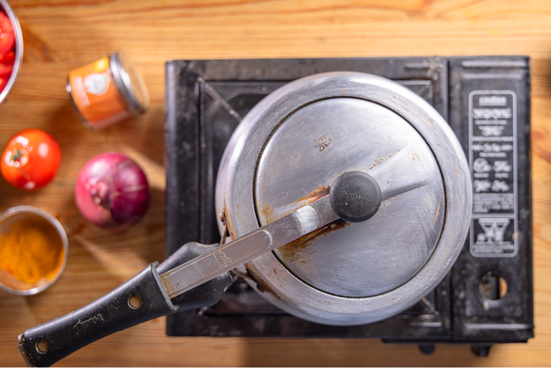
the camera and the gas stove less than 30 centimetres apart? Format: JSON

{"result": false}

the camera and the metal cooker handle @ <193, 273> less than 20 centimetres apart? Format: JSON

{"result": false}

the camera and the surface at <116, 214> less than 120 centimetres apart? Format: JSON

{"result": true}

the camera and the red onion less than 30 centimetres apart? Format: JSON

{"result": false}

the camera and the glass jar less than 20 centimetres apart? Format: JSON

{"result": false}

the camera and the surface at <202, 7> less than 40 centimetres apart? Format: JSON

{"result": false}

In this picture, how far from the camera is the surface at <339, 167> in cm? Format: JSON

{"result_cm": 36.7}

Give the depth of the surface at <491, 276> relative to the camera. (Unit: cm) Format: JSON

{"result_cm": 47.2}

